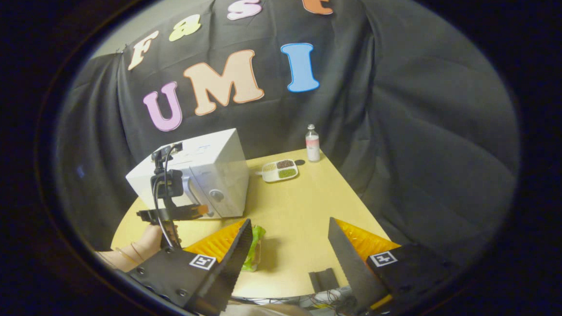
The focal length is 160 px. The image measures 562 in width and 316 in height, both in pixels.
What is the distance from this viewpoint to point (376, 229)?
0.330 m

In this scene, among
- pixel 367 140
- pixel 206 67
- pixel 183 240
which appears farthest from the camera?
pixel 367 140

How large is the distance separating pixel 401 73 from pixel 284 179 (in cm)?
79.3

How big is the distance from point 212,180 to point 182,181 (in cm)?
9.5

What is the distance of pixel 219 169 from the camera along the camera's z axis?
15.06 inches

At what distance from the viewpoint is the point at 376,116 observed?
72.6 centimetres

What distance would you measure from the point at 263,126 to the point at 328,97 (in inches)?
14.72

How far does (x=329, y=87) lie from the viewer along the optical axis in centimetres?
67.9

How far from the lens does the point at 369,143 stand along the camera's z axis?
840 millimetres

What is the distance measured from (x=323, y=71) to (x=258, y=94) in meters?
0.349

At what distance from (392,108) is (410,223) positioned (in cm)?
76.5

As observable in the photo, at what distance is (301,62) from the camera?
600 millimetres

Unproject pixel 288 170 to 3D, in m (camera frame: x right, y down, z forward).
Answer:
(0.031, 0.063, 0.681)

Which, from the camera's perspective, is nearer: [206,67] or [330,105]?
[206,67]

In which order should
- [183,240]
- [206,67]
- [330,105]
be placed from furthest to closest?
[330,105] > [206,67] > [183,240]

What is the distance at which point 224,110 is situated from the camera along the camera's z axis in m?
0.698

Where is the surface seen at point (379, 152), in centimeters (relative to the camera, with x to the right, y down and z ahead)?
(59.9, -3.7, 81.5)

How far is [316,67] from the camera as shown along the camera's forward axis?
61.9 cm

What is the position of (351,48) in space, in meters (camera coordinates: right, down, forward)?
(0.348, -0.640, 0.538)

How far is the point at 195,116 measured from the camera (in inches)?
27.39

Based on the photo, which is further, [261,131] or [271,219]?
[261,131]

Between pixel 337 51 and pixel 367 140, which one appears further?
pixel 367 140

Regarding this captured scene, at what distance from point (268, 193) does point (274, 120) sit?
41.0cm
